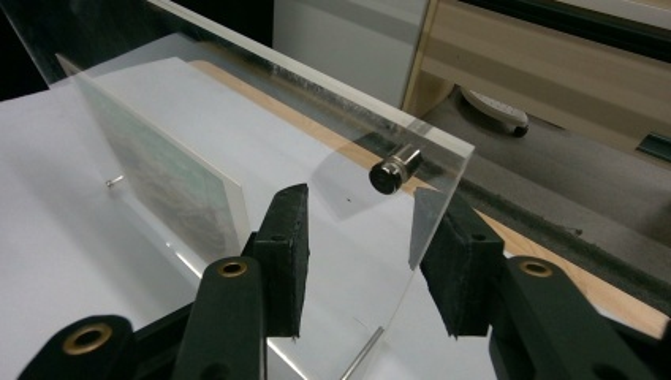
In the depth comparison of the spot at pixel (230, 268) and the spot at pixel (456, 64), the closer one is the spot at pixel (230, 268).
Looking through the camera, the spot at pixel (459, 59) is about 129cm away.
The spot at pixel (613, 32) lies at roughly 72cm from the camera.
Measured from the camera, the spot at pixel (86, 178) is 38cm away.
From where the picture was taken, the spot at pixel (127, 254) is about 31cm away.
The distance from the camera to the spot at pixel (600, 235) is 127cm.
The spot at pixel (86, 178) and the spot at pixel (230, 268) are 40cm apart.
